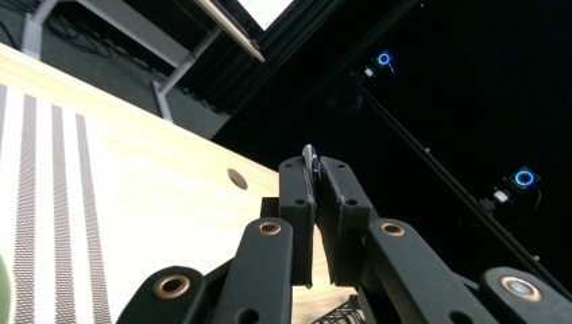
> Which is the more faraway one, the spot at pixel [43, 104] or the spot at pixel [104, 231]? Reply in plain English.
The spot at pixel [43, 104], by depth.
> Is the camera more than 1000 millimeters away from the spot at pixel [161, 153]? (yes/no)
No.
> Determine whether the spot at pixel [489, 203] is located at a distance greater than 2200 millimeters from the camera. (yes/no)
No.
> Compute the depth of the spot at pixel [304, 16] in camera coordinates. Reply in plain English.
It's roughly 2366 millimeters from the lens.
